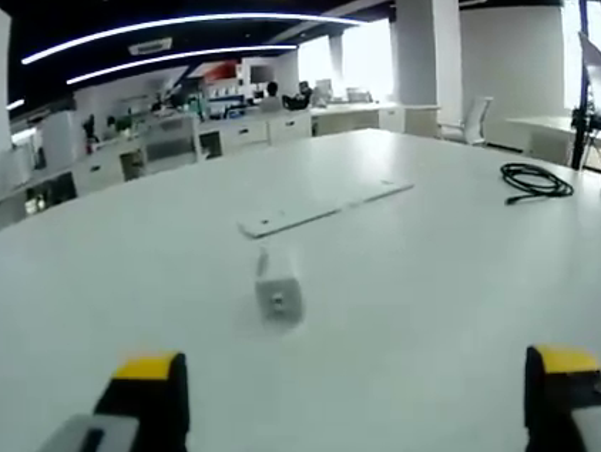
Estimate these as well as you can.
[INFO] depth of the spot at (291, 318): 23.2 cm
[INFO] the spot at (352, 156) distance to camera: 72.8 cm
[INFO] measured depth of the spot at (363, 136): 102.5 cm
[INFO] the spot at (409, 40) depth from viewpoint: 371.5 cm
[INFO] depth reading for the spot at (594, 255): 21.7 cm
[INFO] the spot at (228, 351) depth estimate: 20.6 cm
